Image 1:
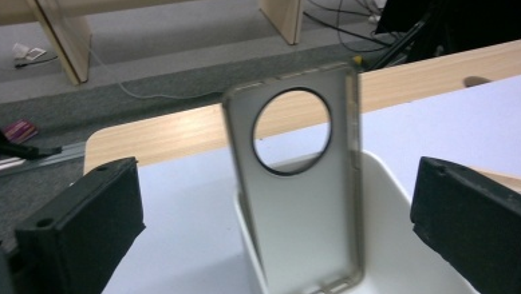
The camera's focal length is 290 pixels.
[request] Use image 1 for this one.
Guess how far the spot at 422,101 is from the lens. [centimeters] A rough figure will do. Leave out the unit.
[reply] 38
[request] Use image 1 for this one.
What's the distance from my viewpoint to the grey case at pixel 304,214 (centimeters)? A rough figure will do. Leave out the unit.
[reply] 19
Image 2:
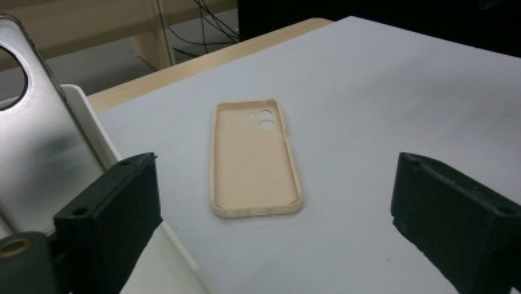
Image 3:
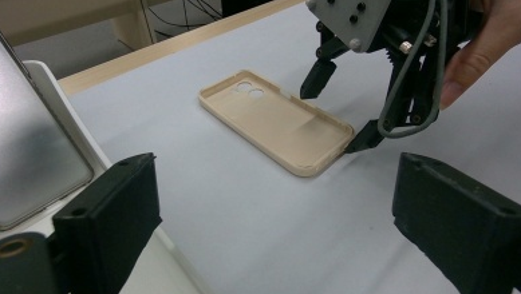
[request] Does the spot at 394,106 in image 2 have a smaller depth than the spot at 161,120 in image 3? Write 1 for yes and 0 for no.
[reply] 0
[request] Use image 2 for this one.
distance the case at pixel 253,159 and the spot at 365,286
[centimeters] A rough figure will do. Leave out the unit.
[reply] 15
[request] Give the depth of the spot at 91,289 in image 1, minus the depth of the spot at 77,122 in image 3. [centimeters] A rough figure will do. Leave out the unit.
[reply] -10
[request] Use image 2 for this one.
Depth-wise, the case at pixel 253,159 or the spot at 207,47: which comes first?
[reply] case at pixel 253,159
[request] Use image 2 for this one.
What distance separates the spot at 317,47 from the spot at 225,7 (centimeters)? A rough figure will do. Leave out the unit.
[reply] 146
